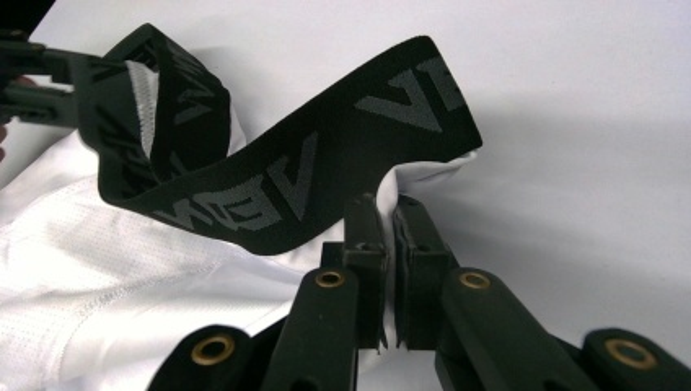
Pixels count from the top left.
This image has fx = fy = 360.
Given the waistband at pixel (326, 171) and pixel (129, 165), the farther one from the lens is pixel (129, 165).
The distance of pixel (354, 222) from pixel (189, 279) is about twelve centimetres.
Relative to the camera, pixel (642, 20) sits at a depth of thirteen centimetres.
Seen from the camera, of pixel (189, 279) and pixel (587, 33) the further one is pixel (189, 279).
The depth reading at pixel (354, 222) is nine centimetres.
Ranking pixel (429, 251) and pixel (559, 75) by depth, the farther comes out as pixel (559, 75).
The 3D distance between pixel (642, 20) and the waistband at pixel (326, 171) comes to thirteen centimetres.
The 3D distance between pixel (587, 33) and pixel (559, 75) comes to two centimetres.
